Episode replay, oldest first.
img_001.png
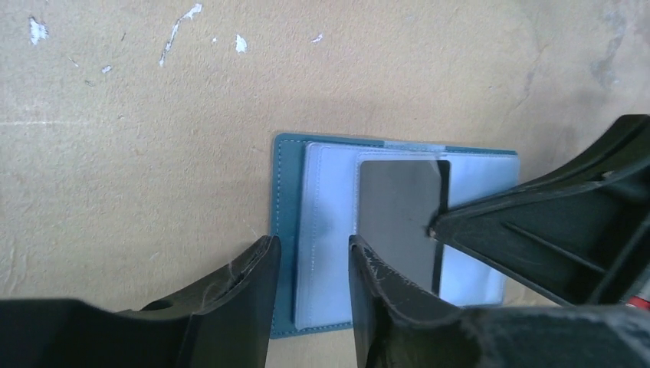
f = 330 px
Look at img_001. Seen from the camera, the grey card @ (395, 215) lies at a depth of 18cm.
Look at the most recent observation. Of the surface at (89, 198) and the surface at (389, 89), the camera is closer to the surface at (89, 198).
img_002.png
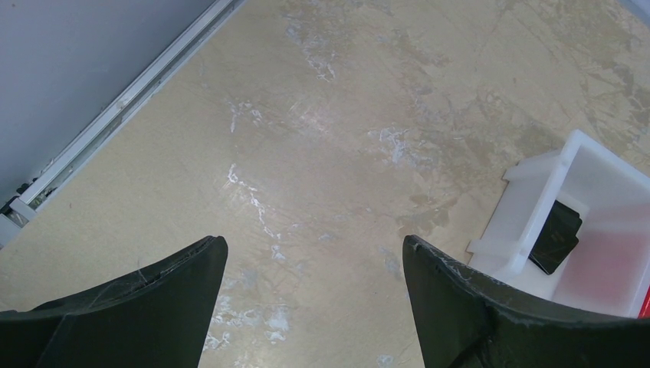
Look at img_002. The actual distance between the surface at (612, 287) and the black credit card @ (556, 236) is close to 7cm.
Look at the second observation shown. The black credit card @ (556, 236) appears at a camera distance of 35cm.
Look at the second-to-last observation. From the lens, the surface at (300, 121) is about 16cm away.
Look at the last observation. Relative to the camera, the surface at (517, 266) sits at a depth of 26cm.
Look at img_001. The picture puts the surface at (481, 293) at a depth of 21cm.
